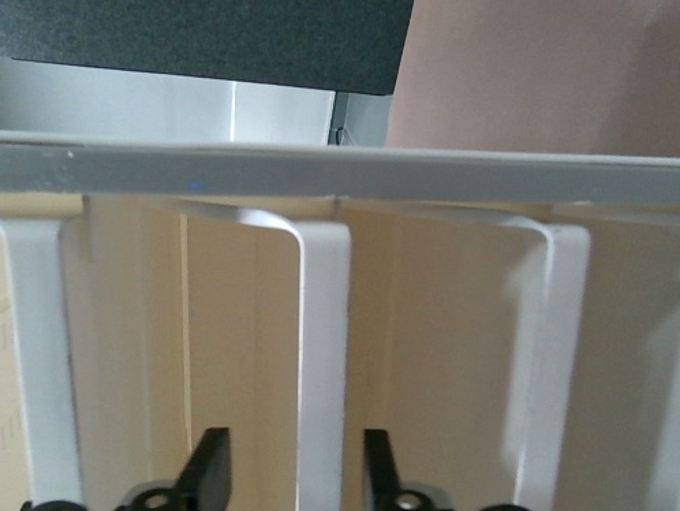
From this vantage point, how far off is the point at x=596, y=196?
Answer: Somewhere near 14.7 cm.
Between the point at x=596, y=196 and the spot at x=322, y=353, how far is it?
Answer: Around 8.6 cm, point to point.
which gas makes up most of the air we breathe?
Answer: nitrogen makes up most of it, at about 78 percent.
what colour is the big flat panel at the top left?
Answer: it's a dark charcoal grey.
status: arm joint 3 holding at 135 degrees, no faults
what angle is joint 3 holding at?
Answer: joint 3 is holding at 135 degrees.
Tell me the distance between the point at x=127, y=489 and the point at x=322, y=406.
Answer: 8.4 cm
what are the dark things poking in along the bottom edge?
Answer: black gripper parts
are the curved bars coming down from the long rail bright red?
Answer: no, they're white
